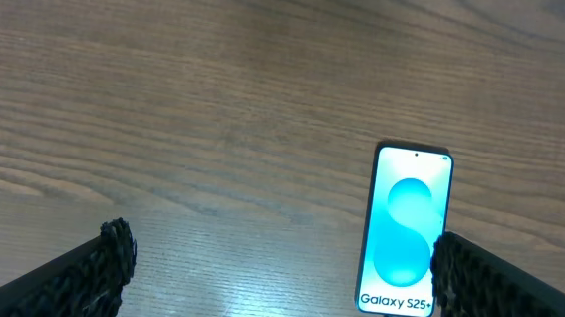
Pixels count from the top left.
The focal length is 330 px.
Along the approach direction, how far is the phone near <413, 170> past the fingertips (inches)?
7.4in.
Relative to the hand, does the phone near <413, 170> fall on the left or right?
Right.
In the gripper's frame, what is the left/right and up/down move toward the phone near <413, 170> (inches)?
4.8in to the right, then 3.5in down.
